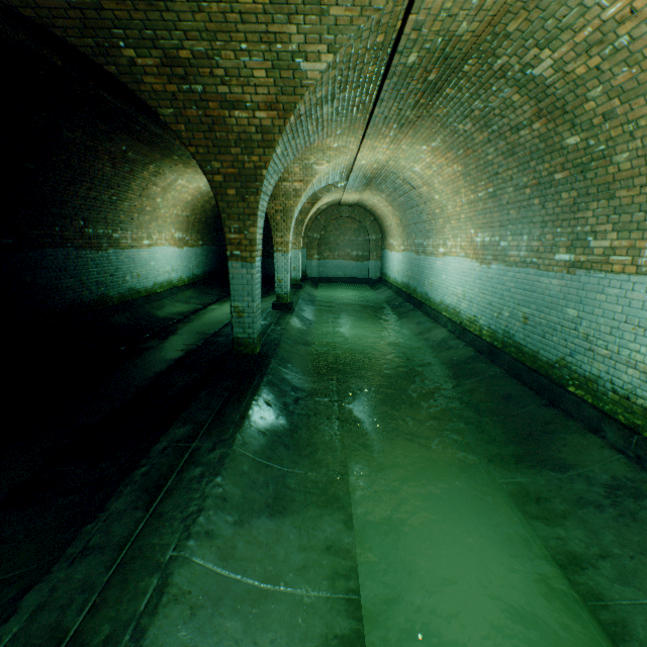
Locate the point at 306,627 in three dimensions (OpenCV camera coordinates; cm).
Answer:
(-11, 201, 214)

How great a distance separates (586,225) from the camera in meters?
4.18

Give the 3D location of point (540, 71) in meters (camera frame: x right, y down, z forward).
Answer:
(2.42, -2.82, 3.62)

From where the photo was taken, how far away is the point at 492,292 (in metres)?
6.59

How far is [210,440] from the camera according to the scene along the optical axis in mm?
3570

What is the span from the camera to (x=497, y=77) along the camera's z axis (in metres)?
4.04

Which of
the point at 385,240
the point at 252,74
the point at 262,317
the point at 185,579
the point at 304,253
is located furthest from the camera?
the point at 304,253

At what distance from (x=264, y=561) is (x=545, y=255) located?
5454 mm

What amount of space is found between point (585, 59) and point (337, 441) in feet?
16.0

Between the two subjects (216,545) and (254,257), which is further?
(254,257)

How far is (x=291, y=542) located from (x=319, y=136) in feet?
20.0

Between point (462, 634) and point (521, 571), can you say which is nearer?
point (462, 634)

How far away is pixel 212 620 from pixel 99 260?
9.39 metres

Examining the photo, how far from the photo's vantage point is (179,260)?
1367 centimetres

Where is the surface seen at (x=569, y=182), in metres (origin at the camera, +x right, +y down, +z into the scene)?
(3.28, -1.88, 4.30)

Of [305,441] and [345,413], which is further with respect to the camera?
[345,413]

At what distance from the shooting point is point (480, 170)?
20.1 feet

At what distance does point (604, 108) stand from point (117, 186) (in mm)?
10184

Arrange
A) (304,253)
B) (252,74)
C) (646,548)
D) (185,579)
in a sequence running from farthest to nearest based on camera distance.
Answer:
1. (304,253)
2. (252,74)
3. (646,548)
4. (185,579)

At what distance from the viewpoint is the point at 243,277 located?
532cm

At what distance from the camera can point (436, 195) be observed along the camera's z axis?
8.77 meters

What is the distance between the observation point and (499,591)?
254cm

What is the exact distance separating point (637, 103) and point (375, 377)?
5.11 metres
